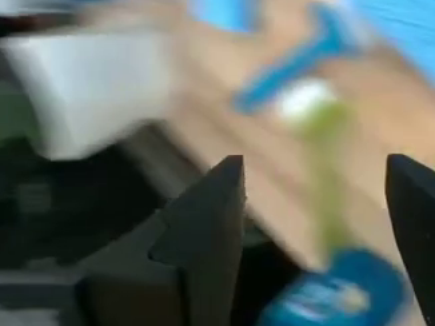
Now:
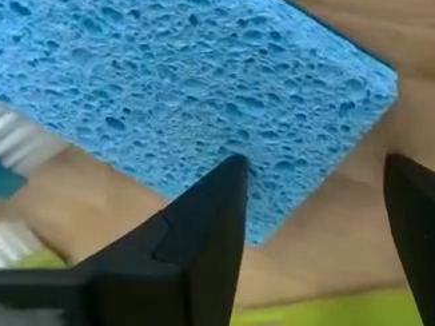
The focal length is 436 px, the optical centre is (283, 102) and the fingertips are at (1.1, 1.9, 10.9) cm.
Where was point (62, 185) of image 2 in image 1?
[368, 66]
